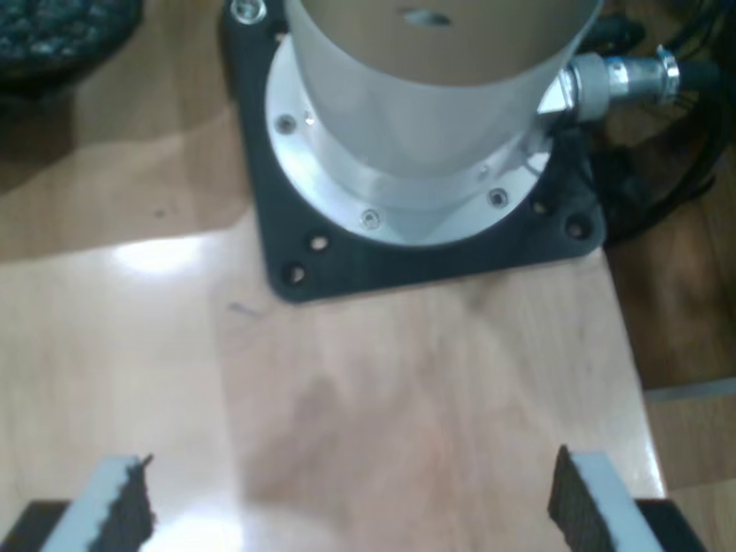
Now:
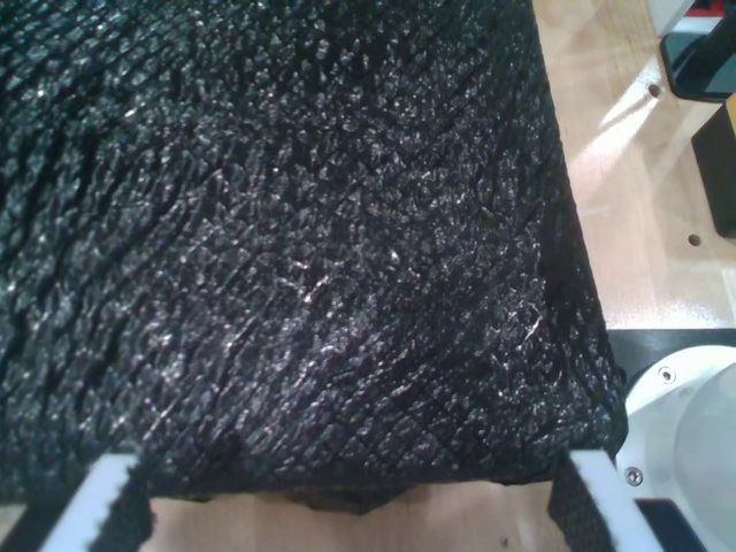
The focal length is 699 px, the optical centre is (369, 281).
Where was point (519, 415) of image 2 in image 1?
out of view
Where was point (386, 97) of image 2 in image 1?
out of view
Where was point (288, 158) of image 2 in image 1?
out of view
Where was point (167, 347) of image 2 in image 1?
out of view
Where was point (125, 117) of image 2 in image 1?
out of view
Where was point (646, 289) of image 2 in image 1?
out of view
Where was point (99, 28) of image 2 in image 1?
out of view
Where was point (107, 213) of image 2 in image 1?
out of view
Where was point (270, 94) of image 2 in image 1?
out of view
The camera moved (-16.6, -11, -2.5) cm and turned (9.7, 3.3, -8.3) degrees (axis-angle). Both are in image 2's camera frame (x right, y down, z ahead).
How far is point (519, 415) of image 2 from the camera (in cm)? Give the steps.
Same point in image 1: out of view, so can't triangulate
Depth ≈ 24.2 cm
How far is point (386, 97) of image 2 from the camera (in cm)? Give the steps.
Same point in image 1: out of view, so can't triangulate
Depth ≈ 29.6 cm
